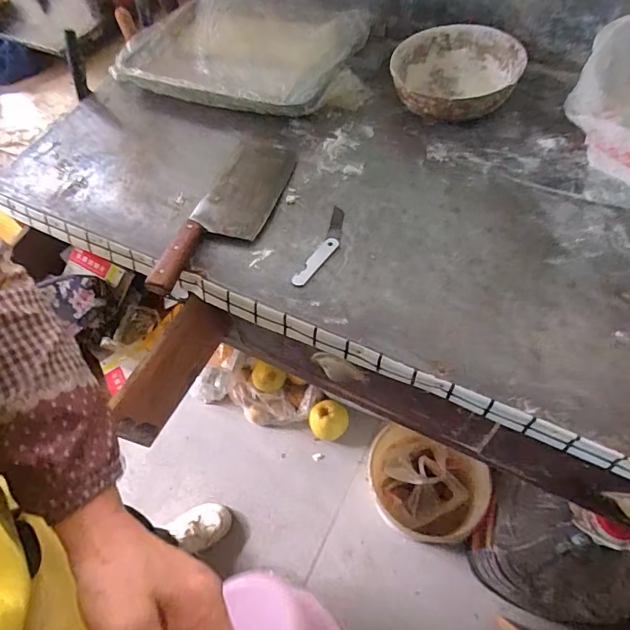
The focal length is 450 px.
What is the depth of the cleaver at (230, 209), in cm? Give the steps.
Edges: (274, 145), (164, 296)
Actual span parallel to the image plane ~ 25.9 cm
Span in pixels = sqrt((274 - 164)**2 + (296 - 145)**2) = 187 px
Distance = focal length * actual span / span in pixels = 450 * 25.9 / 187 = 62.3 cm
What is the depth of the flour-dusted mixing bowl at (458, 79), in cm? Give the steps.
Edges: (389, 66), (526, 66)
Actual span parallel to the image plane ~ 21.7 cm
Span in pixels = 526 - 389 = 137 px
Distance = focal length * actual span / span in pixels = 450 * 21.7 / 137 = 71.3 cm
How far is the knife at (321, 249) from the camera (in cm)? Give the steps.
Edges: (342, 210), (296, 287)
Actual span parallel to the image plane ~ 11.8 cm
Span in pixels = sqrt((342 - 296)**2 + (287 - 210)**2) = 90 px
Distance = focal length * actual span / span in pixels = 450 * 11.8 / 90 = 59.0 cm
